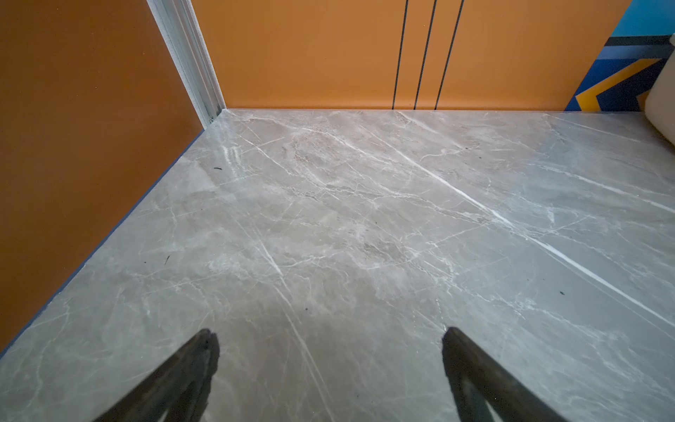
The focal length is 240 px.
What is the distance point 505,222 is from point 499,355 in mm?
117

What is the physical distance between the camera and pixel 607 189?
24.2cm

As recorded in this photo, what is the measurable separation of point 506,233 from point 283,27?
394 millimetres

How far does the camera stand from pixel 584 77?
0.357 meters

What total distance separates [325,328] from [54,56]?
1.093ft

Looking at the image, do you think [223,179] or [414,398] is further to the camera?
[223,179]

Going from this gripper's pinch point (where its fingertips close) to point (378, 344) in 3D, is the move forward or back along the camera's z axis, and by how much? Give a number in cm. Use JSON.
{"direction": "forward", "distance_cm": 6.7}

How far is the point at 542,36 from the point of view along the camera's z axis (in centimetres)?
33.3

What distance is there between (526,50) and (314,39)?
315mm

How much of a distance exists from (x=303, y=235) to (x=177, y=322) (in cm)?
11.6

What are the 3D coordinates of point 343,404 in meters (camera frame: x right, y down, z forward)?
(0.009, 0.110, 0.141)

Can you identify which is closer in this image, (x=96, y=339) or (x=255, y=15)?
(x=96, y=339)

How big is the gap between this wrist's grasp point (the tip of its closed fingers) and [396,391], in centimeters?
8.4

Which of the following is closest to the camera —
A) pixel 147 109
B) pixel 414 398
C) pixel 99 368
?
pixel 414 398

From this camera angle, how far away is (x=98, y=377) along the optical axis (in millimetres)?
158

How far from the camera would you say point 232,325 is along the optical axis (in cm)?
17.5

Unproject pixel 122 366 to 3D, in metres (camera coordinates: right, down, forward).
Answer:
(-0.141, 0.102, 0.161)

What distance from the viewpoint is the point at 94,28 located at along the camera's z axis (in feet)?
0.833

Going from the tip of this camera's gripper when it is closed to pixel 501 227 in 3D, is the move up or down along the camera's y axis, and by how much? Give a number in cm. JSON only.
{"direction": "up", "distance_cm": 3.3}

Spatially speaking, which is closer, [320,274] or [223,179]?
[320,274]

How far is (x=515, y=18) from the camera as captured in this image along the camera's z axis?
32.5cm

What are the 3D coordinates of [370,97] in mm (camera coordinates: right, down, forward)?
(73, -181, 419)

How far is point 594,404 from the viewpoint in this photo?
0.135m

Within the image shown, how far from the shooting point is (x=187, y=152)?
0.335 m

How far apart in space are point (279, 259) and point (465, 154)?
25.4cm

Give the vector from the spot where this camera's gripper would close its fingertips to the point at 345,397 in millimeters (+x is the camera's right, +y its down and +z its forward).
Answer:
(11, 57, 49)

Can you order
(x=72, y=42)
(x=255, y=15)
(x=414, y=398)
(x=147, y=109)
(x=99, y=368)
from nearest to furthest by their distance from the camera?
(x=414, y=398) < (x=99, y=368) < (x=72, y=42) < (x=147, y=109) < (x=255, y=15)
